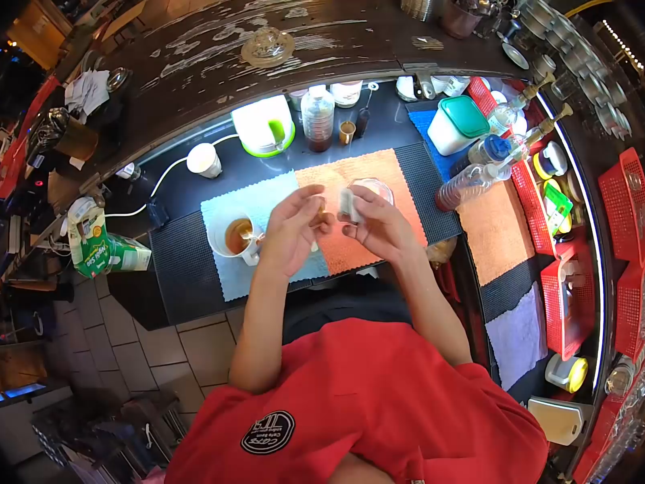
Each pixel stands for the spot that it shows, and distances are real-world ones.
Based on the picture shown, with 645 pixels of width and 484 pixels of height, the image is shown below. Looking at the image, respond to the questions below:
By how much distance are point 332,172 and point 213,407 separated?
0.602 meters

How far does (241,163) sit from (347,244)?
409 mm

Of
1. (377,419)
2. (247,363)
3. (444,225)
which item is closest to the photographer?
(377,419)

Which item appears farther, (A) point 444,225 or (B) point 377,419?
(A) point 444,225

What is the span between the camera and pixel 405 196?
0.647 m

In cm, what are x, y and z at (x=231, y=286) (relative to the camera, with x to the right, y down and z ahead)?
(-24.1, 11.7, 61.9)

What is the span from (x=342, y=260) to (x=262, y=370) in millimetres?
355

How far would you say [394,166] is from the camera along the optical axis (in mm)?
663

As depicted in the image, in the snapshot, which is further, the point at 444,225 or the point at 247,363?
the point at 444,225

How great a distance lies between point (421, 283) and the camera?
1.211ft

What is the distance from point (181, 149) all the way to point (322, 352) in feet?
2.733

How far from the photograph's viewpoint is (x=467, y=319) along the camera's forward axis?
864 mm

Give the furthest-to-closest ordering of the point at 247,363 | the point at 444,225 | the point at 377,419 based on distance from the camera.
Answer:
the point at 444,225 → the point at 247,363 → the point at 377,419

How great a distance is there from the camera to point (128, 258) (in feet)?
1.707

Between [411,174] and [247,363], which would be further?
[411,174]

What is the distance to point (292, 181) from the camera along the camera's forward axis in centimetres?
64.6

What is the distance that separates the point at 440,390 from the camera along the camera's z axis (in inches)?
9.37

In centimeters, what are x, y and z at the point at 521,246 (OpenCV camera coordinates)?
(67.2, 1.3, 63.9)

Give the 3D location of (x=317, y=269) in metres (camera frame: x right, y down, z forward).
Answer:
(-0.012, 0.070, 0.621)

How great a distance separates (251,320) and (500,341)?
2.489ft

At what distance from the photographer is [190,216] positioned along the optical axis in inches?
25.38

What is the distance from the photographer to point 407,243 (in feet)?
1.191

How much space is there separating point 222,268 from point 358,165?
463 mm
